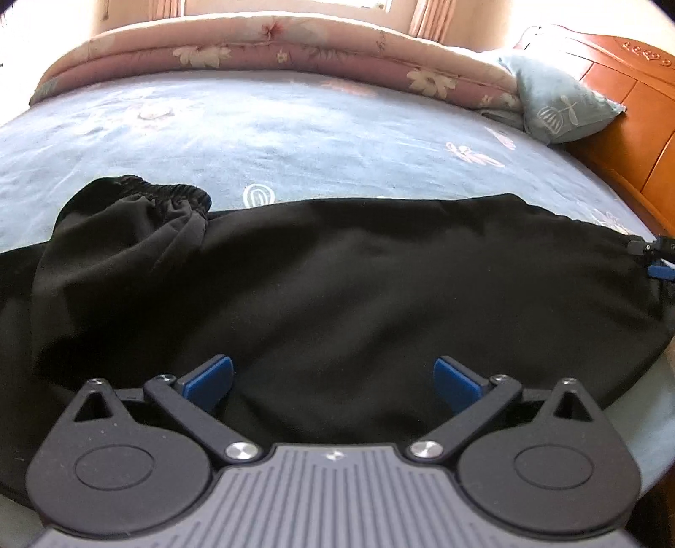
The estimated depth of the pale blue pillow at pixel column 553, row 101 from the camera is 66 cm.
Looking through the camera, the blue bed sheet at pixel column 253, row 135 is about 34 cm away.
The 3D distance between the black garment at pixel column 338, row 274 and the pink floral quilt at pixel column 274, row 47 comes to 94 cm.
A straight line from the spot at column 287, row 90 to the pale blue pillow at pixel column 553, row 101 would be 79 cm long.
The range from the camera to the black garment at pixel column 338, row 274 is 19 cm.
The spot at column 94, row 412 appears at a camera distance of 7 cm.
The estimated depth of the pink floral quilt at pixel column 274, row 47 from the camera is 74 cm.
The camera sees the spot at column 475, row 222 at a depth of 25 cm.
